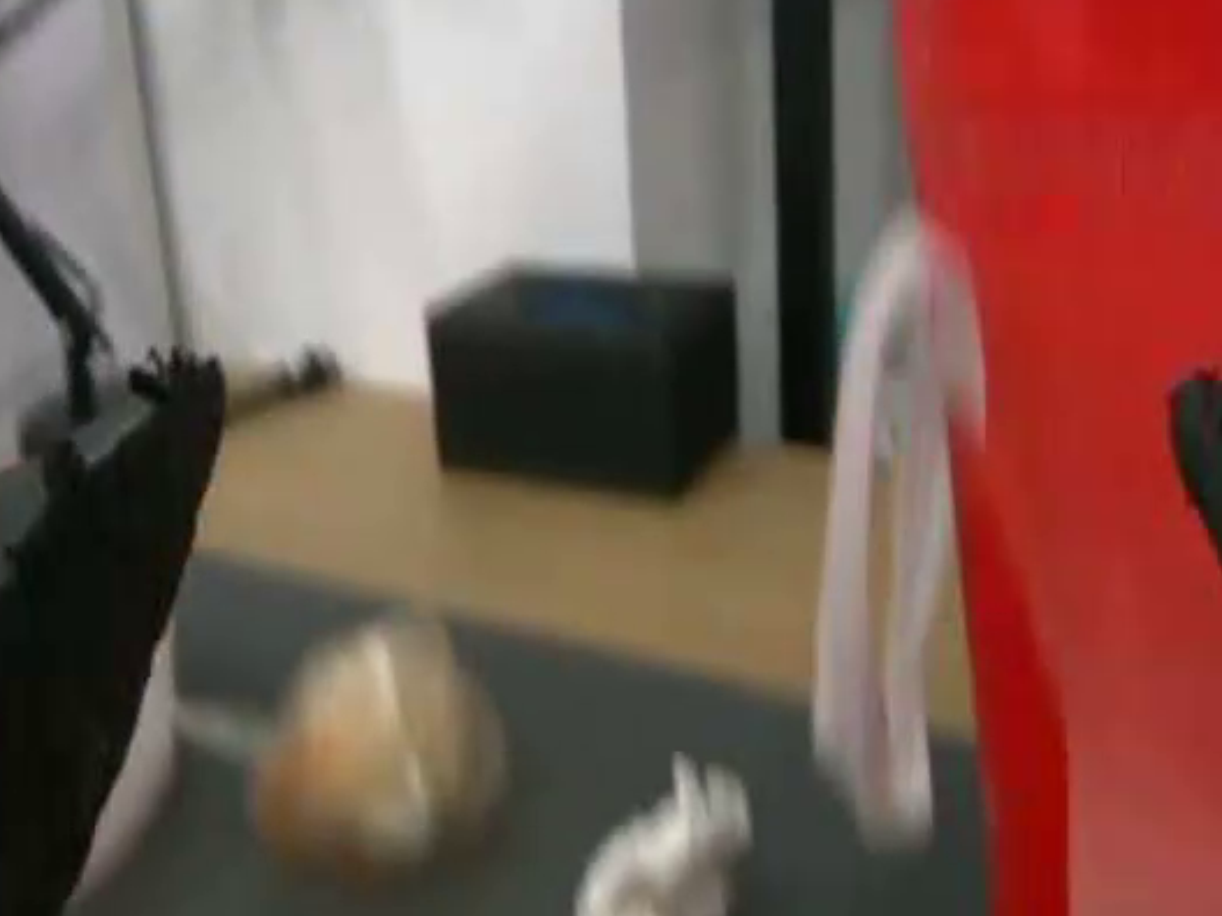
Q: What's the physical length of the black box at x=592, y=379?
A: 23cm
